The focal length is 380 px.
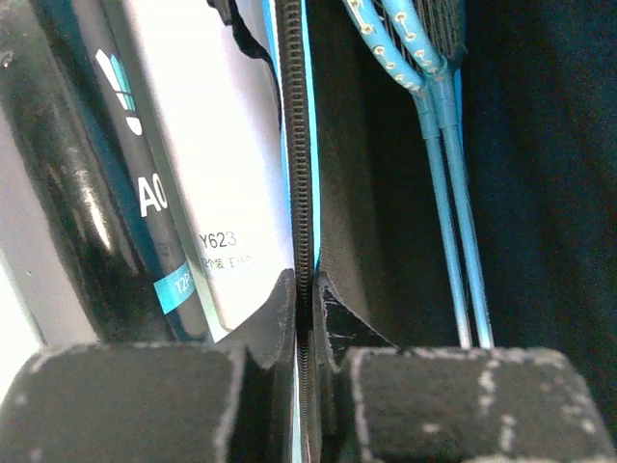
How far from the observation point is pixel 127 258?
137 millimetres

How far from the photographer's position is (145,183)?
0.463 ft

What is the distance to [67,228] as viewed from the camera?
0.426 feet

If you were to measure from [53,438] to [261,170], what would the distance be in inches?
4.97

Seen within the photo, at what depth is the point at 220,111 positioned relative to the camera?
14.2cm

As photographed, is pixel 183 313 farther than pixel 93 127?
Yes

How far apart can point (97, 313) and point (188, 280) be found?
0.035 meters

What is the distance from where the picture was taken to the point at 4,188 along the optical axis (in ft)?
0.417

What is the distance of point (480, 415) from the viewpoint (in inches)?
1.20

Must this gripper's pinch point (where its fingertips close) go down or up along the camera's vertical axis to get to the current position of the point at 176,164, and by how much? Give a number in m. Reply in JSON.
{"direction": "up", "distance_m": 0.046}

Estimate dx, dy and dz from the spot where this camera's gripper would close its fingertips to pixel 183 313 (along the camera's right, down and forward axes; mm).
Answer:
(-50, 14, 2)

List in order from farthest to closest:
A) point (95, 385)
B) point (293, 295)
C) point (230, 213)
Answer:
point (230, 213) > point (293, 295) > point (95, 385)

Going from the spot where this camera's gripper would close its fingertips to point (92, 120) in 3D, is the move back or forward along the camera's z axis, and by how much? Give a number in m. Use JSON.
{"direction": "back", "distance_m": 0.021}

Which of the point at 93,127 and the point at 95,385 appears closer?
the point at 95,385

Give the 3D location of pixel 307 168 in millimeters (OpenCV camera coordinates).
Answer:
(-1, -19, 106)

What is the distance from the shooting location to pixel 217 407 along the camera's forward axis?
3.1cm

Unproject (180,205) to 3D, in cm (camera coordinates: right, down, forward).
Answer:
(-5.5, -1.2, 15.8)

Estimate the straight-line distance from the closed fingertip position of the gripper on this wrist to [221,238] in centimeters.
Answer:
4.1

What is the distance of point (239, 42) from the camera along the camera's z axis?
13.5cm

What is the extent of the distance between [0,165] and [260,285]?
0.101 meters

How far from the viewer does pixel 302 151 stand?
0.342 ft

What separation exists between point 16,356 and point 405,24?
0.223m

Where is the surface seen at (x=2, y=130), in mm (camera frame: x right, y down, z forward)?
(-100, -33, 120)

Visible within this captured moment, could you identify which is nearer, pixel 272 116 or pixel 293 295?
pixel 293 295

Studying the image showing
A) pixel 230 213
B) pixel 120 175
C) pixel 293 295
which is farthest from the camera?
pixel 230 213

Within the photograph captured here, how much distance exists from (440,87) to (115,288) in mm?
156
